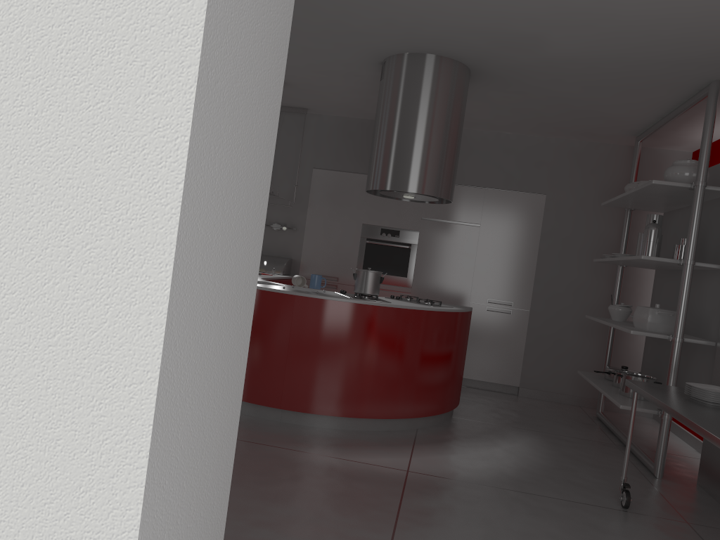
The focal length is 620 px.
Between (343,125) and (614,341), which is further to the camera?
(343,125)

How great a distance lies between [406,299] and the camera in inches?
190

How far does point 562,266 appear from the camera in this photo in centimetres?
619

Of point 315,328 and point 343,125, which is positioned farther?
point 343,125

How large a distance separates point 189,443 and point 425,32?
3.57 meters

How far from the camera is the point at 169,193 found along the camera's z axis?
0.67m

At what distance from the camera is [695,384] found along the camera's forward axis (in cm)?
320

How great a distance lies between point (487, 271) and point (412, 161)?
2.37 m

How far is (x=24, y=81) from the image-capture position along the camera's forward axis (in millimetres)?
694

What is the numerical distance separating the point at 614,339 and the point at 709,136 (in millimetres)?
2249

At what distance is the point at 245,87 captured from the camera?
802 mm

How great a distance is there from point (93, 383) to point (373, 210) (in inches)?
230

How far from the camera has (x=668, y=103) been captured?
181 inches

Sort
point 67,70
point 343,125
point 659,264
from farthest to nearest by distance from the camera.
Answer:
1. point 343,125
2. point 659,264
3. point 67,70

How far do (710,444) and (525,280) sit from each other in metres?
2.58

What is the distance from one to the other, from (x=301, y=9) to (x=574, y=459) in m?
3.42

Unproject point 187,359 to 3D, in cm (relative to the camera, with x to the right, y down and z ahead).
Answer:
(-20, 11, 74)

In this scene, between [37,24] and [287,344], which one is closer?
[37,24]

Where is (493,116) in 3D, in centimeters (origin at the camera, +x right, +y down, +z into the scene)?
(122, -140, 568)

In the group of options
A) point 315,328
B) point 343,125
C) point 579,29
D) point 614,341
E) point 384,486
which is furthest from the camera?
point 343,125

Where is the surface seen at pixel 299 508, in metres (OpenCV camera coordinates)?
(-0.28, 1.08, 2.83)

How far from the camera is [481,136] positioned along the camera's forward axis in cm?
631

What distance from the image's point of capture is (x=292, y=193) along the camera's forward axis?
6.60 m
